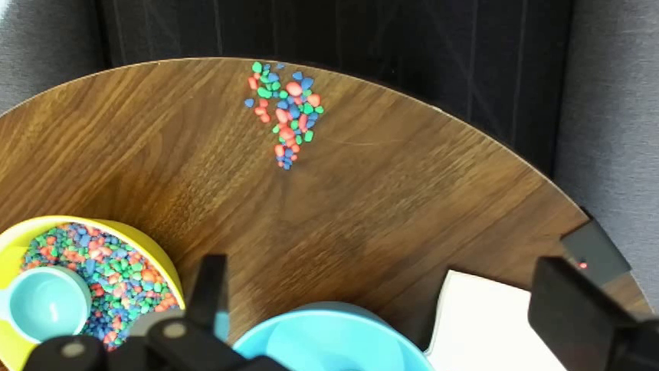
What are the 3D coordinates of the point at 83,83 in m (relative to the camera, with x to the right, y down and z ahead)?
(-0.190, -0.079, 0.422)

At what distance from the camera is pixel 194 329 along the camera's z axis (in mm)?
112

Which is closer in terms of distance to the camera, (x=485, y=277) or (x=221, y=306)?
(x=221, y=306)

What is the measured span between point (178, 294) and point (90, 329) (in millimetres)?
102

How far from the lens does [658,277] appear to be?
3.593 feet

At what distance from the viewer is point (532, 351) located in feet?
1.497

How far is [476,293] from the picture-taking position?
0.446 m

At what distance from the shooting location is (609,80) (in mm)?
1074

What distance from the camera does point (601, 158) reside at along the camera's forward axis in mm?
1113

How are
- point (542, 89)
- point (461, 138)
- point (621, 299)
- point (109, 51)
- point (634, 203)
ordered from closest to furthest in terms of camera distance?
point (461, 138), point (621, 299), point (634, 203), point (542, 89), point (109, 51)

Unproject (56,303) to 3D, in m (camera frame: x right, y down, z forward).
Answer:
(-0.213, 0.092, 0.415)

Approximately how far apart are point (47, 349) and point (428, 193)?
0.351 m

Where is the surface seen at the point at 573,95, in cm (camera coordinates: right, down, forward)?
(47.6, -17.5, 117.6)

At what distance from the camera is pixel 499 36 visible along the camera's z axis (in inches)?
52.67

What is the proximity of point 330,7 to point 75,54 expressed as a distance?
600mm

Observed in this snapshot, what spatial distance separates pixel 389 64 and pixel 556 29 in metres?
0.365

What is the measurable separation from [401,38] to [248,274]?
102.3 centimetres

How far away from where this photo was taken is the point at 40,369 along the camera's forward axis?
9.4 centimetres

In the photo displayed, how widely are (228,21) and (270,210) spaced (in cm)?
106.8

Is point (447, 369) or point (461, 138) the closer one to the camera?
point (461, 138)

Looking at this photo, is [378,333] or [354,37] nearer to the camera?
[378,333]

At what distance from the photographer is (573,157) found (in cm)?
118.3

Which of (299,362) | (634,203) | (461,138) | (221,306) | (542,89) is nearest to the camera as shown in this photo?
(221,306)
